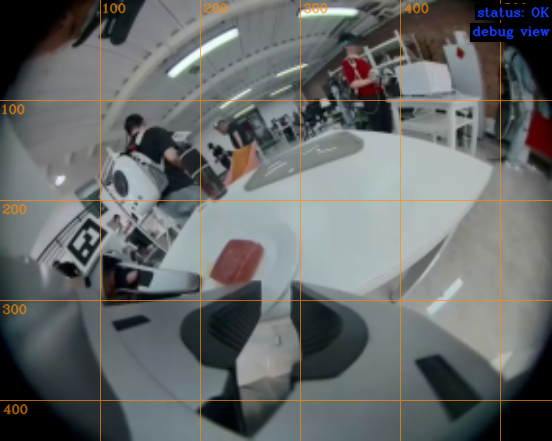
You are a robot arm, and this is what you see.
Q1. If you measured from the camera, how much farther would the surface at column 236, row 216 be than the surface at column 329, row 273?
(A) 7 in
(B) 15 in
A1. A

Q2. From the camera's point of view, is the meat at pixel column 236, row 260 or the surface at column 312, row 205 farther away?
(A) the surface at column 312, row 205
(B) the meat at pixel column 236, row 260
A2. A

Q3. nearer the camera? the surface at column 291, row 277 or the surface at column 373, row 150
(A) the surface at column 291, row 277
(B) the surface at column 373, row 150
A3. A

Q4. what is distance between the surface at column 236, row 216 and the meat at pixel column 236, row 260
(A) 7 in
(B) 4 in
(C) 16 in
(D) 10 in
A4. A

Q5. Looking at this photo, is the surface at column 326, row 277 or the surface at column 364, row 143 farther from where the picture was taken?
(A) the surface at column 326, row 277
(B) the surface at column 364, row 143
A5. B

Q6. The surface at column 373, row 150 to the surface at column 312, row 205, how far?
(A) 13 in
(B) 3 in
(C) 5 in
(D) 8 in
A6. D

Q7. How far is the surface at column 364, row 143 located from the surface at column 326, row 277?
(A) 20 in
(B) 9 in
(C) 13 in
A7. C

